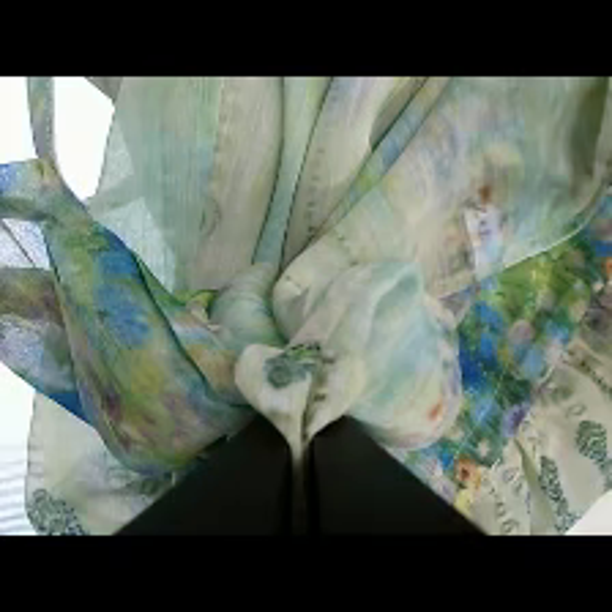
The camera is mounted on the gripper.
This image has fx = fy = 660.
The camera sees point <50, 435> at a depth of 10.0in.
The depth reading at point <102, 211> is 9.5in.
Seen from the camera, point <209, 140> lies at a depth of 9.6in.
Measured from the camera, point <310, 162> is 9.9in away.
